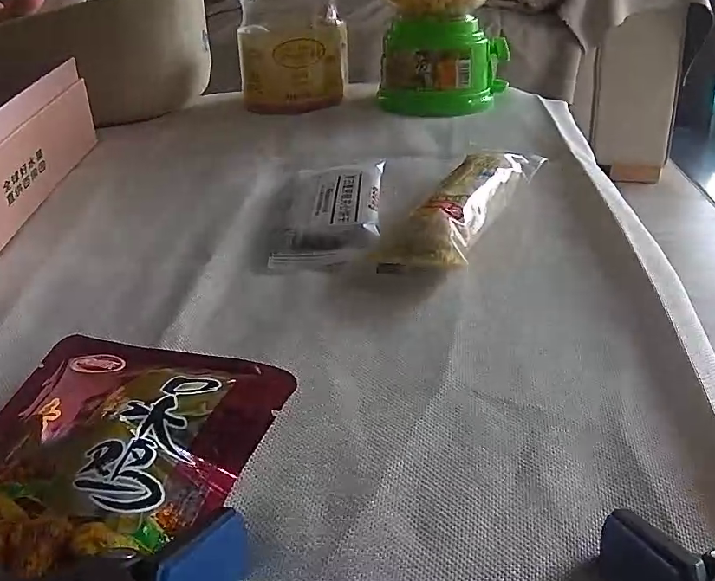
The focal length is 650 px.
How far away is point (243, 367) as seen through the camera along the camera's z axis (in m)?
0.209

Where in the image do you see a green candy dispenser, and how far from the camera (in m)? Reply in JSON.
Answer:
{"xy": [435, 32], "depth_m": 0.420}

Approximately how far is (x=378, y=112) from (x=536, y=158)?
13.3cm

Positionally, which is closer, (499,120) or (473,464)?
(473,464)

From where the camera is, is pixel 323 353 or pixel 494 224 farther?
pixel 494 224

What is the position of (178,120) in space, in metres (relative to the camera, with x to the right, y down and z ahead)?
(-0.136, -0.129, 0.463)

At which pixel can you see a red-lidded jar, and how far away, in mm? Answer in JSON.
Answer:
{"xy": [292, 32], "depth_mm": 435}

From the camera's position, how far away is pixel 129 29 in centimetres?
43.2

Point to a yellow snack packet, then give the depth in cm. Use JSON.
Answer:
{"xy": [457, 209], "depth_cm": 26.4}

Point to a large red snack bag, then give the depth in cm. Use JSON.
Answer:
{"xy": [84, 465], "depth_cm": 16.2}

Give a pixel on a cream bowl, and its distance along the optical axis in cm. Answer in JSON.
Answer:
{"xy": [110, 49], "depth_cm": 43.5}

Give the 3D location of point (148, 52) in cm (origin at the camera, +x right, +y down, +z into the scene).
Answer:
(-15.9, -18.2, 44.7)

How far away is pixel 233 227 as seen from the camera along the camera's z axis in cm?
30.7

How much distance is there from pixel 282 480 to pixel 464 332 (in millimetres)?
87

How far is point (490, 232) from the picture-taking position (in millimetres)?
283

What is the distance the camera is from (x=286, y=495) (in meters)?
0.166

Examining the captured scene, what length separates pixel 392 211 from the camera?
0.305 meters

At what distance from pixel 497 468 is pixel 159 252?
0.192 meters

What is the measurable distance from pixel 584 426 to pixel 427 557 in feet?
0.213

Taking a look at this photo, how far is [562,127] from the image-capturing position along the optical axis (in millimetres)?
399

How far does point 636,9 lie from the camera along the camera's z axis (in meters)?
1.377

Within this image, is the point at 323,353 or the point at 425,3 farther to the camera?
the point at 425,3

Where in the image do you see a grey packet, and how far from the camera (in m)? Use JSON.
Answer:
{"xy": [331, 205], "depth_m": 0.302}
